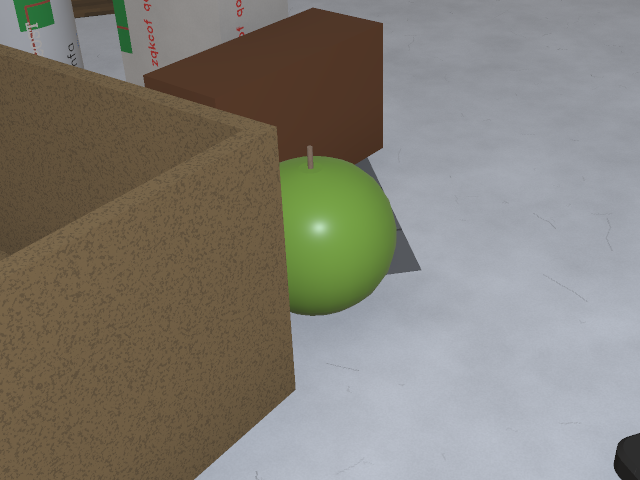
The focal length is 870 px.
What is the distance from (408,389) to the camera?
0.359 metres

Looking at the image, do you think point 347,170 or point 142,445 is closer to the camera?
point 142,445

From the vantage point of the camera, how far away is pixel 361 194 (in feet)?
1.224

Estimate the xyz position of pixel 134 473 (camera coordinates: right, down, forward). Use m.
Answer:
(-0.063, 0.079, 0.293)

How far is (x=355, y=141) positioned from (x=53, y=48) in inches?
8.22

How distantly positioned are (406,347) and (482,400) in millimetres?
45

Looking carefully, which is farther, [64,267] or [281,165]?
[281,165]

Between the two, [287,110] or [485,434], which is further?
[287,110]

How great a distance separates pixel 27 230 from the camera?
1.409 feet

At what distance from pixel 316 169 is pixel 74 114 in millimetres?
104

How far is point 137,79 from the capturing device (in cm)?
55.7

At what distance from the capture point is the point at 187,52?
51.9cm

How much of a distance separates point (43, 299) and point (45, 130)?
0.521ft

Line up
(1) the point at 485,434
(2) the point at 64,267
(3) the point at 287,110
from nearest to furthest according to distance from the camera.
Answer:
(2) the point at 64,267 → (1) the point at 485,434 → (3) the point at 287,110

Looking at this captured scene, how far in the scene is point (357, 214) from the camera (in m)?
0.367

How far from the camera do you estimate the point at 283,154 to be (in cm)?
47.5

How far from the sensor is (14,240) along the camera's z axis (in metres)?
0.443

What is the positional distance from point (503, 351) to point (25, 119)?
0.234m

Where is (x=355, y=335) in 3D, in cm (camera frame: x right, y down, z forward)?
(1.6, 4.3, 39.1)

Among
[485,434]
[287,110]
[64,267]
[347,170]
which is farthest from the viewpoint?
[287,110]

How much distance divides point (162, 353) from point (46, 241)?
63 mm

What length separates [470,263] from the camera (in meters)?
0.436

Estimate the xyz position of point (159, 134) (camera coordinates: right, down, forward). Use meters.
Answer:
(-0.061, -0.040, 0.327)
